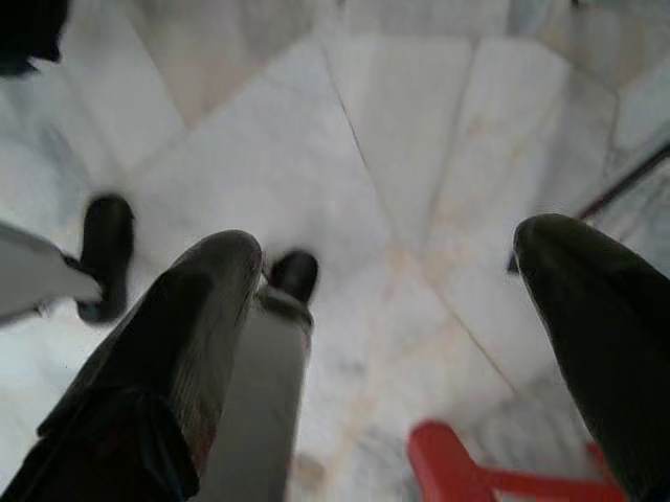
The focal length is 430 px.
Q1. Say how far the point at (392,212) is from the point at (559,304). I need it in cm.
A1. 56.7 cm

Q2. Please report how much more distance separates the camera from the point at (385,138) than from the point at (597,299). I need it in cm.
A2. 56.1 cm

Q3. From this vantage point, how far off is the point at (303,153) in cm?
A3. 63.1 cm

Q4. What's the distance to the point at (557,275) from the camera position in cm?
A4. 8.4 cm

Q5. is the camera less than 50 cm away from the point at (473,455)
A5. No

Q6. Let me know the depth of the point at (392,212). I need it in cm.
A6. 64.6 cm

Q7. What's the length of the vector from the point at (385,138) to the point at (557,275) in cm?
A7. 57.5 cm

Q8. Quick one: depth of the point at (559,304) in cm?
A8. 8.4 cm

